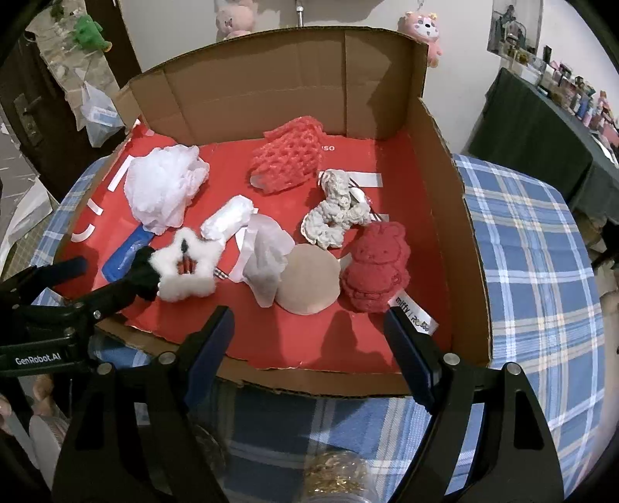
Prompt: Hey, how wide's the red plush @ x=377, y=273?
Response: About 1.5 inches, judging by the image.

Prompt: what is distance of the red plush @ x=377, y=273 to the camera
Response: Estimated at 5.7 inches.

